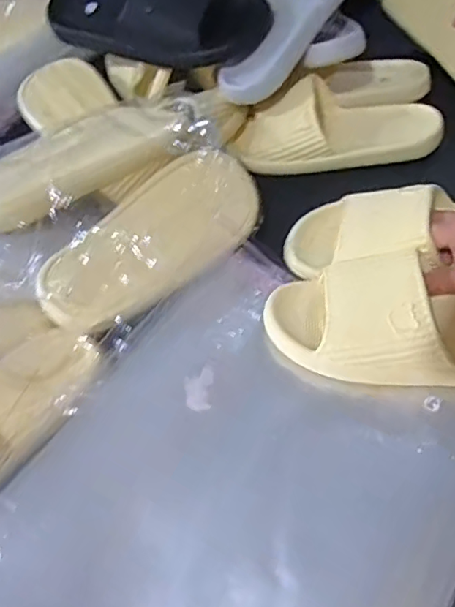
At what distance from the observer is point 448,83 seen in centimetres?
69.9

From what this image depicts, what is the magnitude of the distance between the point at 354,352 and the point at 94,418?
20.7 centimetres

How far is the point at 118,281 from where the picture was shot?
1.537 feet

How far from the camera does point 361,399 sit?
415mm

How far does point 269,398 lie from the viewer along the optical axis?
1.396 feet

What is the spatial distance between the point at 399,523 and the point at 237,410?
147mm

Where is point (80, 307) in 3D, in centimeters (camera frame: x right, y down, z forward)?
(-12.4, 0.4, 45.0)

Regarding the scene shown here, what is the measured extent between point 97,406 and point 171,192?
0.23 meters

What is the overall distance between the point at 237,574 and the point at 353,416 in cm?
14.7

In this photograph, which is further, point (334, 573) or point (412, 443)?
point (412, 443)

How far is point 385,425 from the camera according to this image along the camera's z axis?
1.297 feet

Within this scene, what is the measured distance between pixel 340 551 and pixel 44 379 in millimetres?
281

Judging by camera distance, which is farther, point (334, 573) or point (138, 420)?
point (138, 420)

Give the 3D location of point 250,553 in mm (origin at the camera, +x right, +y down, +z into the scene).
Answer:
(16, 173, 349)

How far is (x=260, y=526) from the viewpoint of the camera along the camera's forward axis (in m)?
0.36

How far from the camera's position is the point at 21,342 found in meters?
0.48

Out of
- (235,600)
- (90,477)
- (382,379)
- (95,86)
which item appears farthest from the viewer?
(95,86)

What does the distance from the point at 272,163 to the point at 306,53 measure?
12.3 cm

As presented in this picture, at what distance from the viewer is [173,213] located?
51.3cm

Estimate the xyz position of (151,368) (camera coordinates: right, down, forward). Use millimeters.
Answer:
(-63, 55, 434)

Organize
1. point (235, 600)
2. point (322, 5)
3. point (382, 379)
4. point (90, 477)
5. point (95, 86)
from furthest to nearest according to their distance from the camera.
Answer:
point (95, 86), point (322, 5), point (382, 379), point (90, 477), point (235, 600)

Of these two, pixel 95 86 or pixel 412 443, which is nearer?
pixel 412 443

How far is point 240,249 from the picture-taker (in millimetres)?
513
